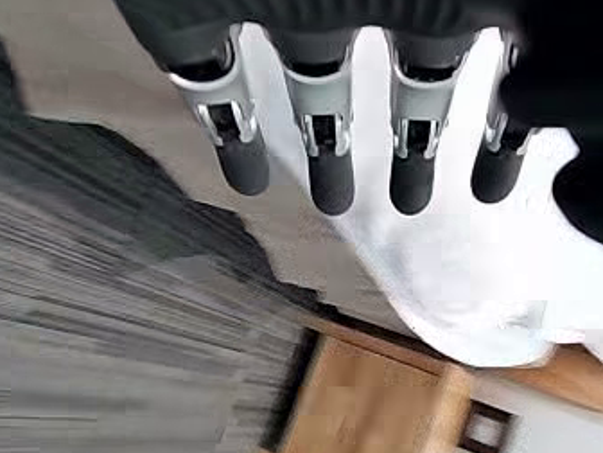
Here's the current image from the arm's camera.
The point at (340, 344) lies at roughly 1.29 metres from the camera.
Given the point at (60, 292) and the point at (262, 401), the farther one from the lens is the point at (262, 401).
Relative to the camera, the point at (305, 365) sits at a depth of 1.42 metres.
